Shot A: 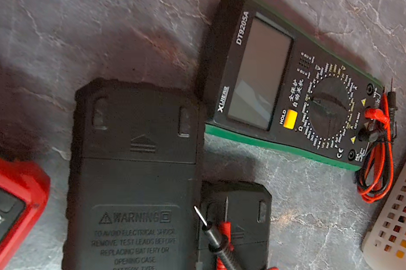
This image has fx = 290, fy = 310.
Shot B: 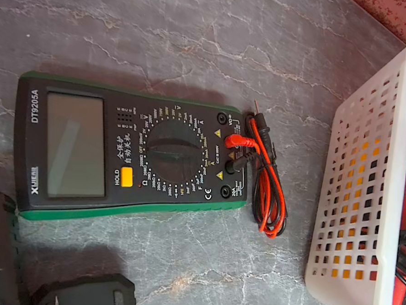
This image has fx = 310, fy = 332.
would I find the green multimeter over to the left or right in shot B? Left
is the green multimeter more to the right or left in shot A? Right
